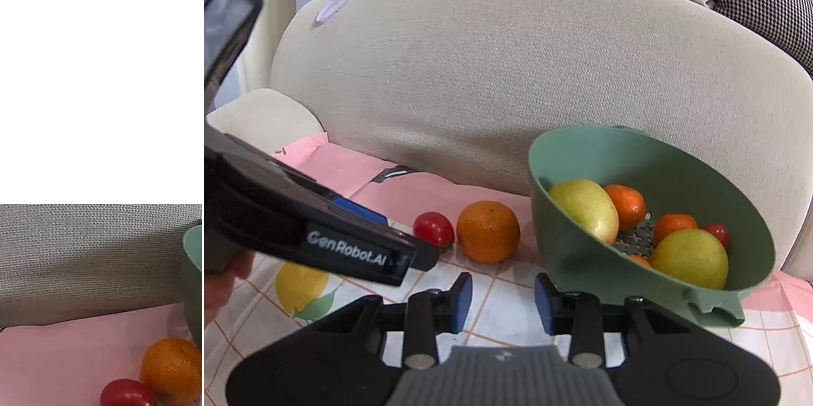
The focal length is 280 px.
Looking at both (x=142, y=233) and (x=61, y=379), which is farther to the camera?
(x=142, y=233)

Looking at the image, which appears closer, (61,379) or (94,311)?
(61,379)

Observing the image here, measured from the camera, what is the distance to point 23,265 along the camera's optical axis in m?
0.24

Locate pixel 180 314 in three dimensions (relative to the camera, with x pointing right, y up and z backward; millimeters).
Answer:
(78, -8, -265)

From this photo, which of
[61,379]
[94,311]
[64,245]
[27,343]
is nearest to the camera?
[61,379]

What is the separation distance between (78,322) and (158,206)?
13.6 cm

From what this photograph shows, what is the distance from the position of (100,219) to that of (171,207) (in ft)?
0.24

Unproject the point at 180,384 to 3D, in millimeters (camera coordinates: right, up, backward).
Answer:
(50, -49, -161)

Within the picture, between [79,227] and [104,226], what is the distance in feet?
0.07

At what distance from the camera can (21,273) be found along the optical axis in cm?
24.1

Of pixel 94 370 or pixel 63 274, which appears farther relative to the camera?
pixel 63 274

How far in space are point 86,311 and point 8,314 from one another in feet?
0.25

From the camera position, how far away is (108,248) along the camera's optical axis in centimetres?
25.5

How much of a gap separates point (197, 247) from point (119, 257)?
0.08 m

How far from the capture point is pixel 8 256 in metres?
0.23

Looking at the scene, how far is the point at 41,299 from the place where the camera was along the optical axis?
25.5 centimetres

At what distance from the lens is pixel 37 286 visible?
249mm

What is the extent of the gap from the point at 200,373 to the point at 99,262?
0.14 metres

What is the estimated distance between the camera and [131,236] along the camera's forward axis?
0.844 ft

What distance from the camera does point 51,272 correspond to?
248 mm

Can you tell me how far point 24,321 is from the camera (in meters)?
0.26

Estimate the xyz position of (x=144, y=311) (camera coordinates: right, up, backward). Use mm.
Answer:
(43, -6, -271)

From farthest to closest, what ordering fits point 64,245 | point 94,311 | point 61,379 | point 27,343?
point 94,311, point 64,245, point 27,343, point 61,379
